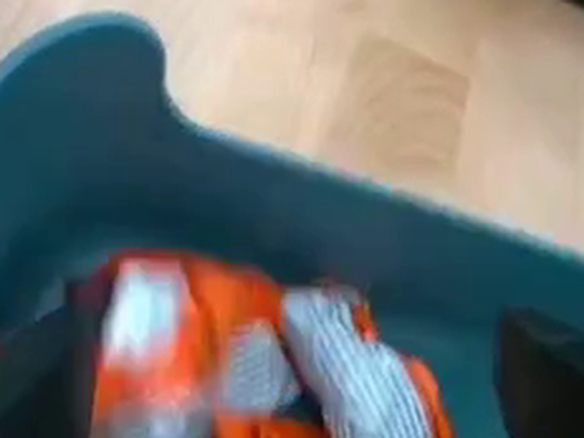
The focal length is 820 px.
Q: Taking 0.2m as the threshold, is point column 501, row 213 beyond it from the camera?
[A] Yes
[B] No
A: A
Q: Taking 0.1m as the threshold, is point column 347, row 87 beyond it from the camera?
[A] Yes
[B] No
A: A
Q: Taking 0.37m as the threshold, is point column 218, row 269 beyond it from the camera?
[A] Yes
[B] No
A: B
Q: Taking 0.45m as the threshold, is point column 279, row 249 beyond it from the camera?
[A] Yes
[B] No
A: B
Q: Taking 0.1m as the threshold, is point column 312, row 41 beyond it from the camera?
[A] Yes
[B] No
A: A
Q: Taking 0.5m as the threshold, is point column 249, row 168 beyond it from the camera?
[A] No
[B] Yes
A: A
